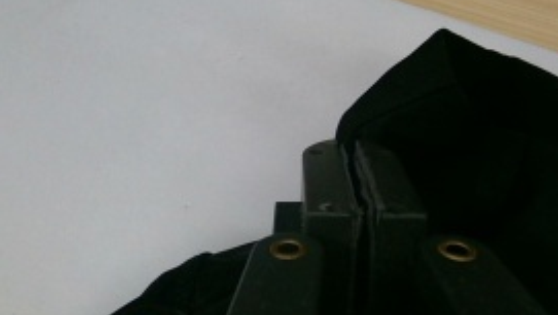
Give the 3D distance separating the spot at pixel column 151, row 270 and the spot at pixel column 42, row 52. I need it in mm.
About 146 mm apart.
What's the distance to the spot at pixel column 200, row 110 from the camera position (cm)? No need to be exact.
The camera is 19 cm from the spot at pixel column 200, row 110.
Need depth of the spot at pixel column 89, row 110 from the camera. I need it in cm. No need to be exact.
Maybe 21 cm.
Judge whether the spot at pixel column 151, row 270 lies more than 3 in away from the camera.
yes
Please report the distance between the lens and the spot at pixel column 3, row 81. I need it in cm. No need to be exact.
About 23 cm.
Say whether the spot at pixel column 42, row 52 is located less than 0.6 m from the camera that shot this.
yes
